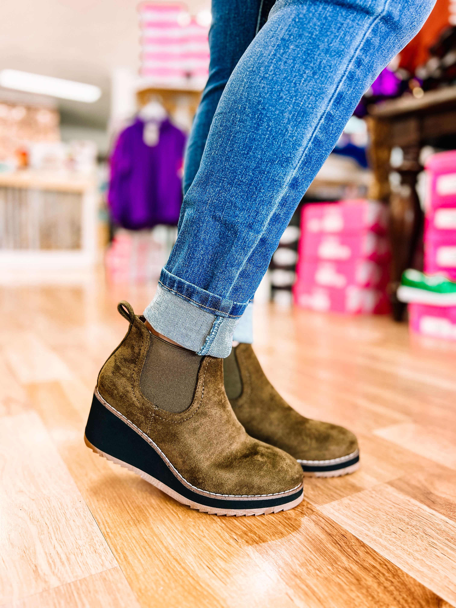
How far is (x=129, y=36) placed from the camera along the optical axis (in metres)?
4.14

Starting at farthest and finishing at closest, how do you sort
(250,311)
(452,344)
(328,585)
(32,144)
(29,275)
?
(32,144), (29,275), (452,344), (250,311), (328,585)

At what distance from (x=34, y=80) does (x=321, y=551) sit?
20.4 ft

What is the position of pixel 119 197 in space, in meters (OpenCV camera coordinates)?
(-0.78, -0.78, 3.25)

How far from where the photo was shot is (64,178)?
5.04 meters

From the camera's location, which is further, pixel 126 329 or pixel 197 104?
pixel 197 104

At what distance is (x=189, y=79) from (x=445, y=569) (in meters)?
3.70

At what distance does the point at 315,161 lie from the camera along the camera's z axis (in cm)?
40

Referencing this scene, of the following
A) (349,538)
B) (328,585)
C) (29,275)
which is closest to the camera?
(328,585)

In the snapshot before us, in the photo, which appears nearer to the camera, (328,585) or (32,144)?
(328,585)

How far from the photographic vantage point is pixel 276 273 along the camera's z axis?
2.29 meters

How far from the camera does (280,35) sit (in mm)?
383

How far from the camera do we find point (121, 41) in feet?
13.9

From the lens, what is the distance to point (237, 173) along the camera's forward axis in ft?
1.26

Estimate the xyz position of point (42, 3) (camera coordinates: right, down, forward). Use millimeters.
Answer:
(-1525, -2473, 3684)

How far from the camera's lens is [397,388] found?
2.83 feet

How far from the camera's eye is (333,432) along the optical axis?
0.52 metres

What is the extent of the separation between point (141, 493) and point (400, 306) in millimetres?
1404

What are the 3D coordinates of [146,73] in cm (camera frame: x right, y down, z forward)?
(-61, -174, 338)

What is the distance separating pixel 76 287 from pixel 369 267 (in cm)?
173

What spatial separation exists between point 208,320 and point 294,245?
192cm

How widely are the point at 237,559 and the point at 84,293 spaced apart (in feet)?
7.21

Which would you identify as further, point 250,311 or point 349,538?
point 250,311
